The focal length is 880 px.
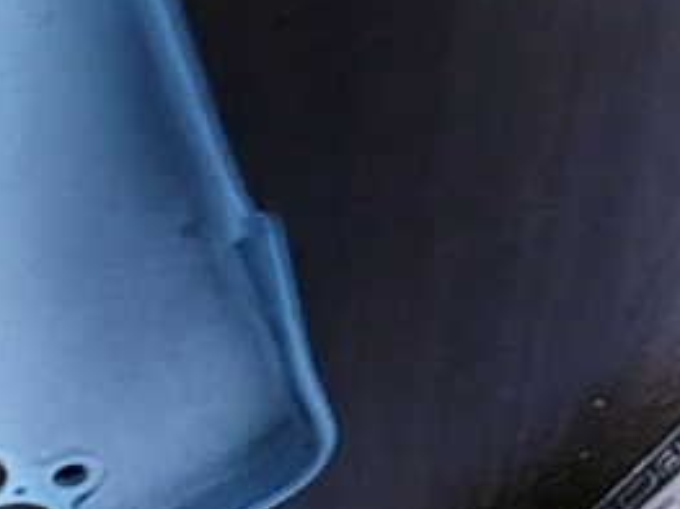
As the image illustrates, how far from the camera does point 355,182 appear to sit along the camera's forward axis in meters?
0.135

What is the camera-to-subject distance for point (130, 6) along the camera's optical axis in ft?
0.334

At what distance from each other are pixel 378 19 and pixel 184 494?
0.094 m

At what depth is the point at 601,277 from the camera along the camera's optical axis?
184 millimetres

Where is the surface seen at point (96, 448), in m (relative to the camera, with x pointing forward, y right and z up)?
(0.143, -0.041, -0.033)

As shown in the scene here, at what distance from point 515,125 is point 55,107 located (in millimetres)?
75

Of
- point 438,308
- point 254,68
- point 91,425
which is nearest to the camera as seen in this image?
point 254,68

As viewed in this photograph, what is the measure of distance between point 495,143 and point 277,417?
63mm

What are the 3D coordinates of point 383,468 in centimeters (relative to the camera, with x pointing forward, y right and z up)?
(18.7, 0.8, -4.6)

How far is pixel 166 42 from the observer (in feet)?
0.349

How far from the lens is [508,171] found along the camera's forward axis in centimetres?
14.9

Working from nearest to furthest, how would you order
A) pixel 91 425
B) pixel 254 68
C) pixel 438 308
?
pixel 254 68, pixel 91 425, pixel 438 308

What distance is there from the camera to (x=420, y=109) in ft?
0.434

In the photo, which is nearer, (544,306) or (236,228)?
(236,228)

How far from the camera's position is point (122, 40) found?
0.342 ft

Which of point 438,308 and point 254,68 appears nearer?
point 254,68

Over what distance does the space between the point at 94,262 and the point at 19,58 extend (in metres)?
0.033

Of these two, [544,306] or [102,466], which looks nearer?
[102,466]

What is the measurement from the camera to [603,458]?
0.785 ft

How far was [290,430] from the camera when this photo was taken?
161 millimetres

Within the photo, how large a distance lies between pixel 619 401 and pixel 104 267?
0.490 feet

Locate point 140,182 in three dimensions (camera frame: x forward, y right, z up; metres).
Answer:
(0.118, -0.027, 0.009)

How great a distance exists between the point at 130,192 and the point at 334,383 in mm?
60
